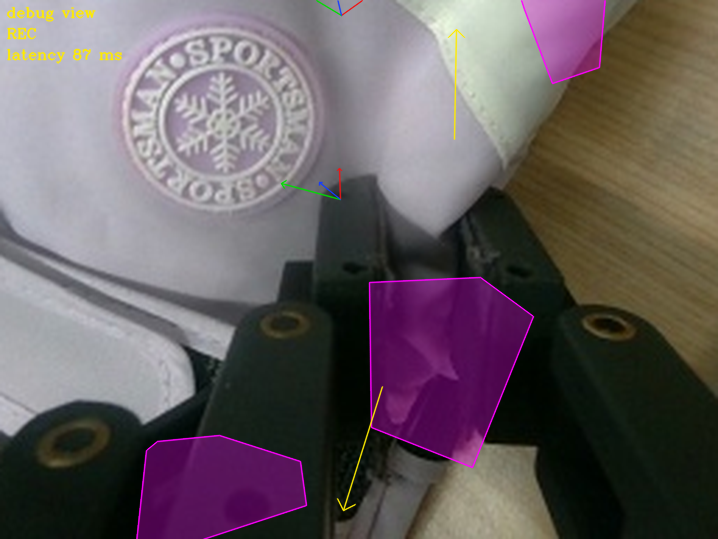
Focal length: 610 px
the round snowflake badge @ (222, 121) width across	2.8 cm.
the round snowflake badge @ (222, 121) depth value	8.9 cm.
